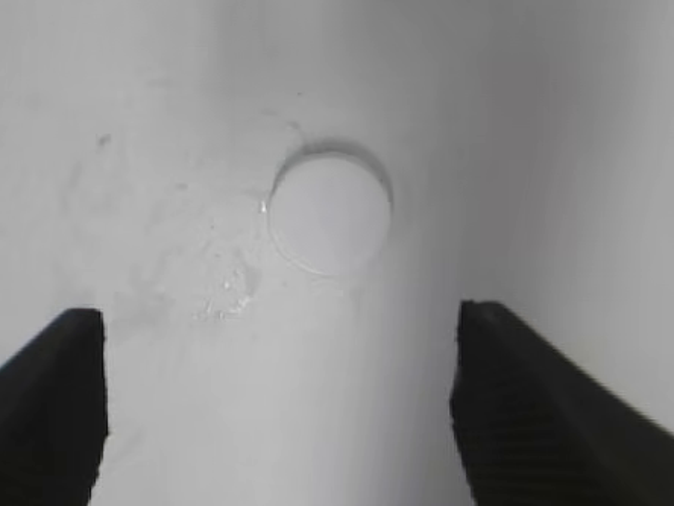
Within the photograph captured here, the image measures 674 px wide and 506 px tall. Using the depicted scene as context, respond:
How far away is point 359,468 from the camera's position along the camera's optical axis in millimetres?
261

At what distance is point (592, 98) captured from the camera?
22.5cm

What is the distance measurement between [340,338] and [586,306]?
3.08 inches

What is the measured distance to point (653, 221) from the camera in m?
0.235

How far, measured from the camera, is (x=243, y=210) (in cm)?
23.8

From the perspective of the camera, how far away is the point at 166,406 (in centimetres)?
25.7

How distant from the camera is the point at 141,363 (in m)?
0.253

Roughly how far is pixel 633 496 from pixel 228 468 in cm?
20.8

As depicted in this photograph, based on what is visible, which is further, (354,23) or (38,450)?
(354,23)

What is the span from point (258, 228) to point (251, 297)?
0.023m

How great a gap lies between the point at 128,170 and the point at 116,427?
9.1cm

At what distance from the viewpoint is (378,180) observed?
0.760 ft

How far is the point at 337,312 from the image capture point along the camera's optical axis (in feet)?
0.808

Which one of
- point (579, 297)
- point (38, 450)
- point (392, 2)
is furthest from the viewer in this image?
point (579, 297)

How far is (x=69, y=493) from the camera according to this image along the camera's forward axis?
0.103 meters

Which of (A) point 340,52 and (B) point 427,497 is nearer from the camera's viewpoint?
(A) point 340,52

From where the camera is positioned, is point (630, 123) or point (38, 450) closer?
point (38, 450)

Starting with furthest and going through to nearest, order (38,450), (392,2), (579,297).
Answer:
(579,297) > (392,2) > (38,450)

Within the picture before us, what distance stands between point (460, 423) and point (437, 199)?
122 mm

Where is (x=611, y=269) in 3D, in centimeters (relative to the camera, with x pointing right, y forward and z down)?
(8.5, 24.0, 0.5)

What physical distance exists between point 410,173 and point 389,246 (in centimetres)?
2.4

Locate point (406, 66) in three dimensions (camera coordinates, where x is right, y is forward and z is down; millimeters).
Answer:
(21, 224, -57)

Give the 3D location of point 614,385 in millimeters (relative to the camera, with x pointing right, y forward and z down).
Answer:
(88, 250, 42)
